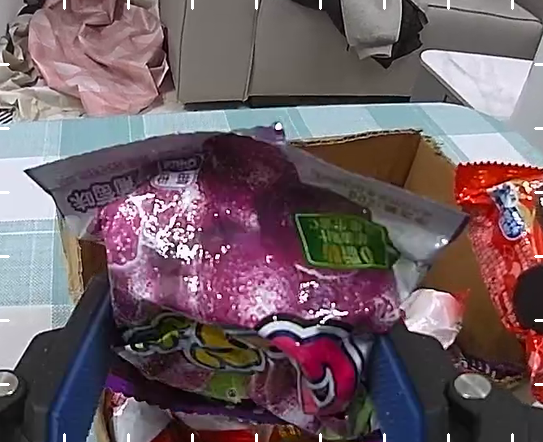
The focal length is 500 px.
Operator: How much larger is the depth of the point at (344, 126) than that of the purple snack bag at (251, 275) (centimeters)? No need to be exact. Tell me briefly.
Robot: Looks like 46 cm.
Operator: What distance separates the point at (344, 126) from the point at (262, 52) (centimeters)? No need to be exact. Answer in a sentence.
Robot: The distance is about 98 cm.
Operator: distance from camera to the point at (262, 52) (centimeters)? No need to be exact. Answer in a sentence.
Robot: The camera is 146 cm from the point at (262, 52).
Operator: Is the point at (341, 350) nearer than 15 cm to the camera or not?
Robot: yes
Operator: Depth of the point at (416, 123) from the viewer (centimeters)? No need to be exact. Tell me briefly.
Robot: About 62 cm.
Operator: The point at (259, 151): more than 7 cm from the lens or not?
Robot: yes
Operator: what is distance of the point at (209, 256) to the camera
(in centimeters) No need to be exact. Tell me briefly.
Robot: 12 cm or so.
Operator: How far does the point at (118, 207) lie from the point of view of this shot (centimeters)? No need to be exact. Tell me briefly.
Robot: Maybe 12 cm.
